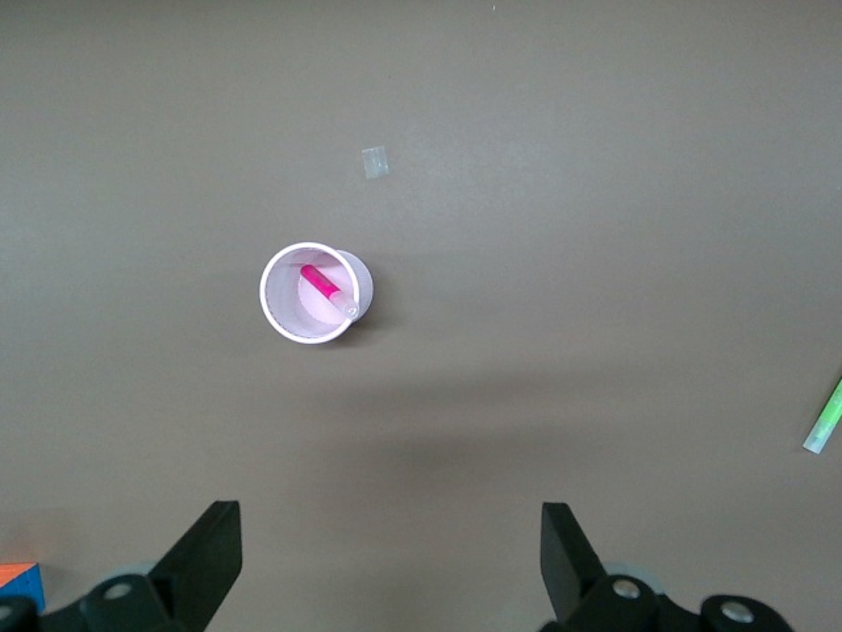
EE vertical move in image to aim at the pink marker at (325, 286) - Up
end effector line-up move for the pale pink cup at (292, 314) - 123 mm left; 39 mm up
the pale pink cup at (292, 314) forward separation from the fingertips along the approach axis - 350 mm
the pink marker at (325, 286) L-R distance from jaws - 85 mm left
fingertip plane to the pink marker at (325, 286) - 326 mm
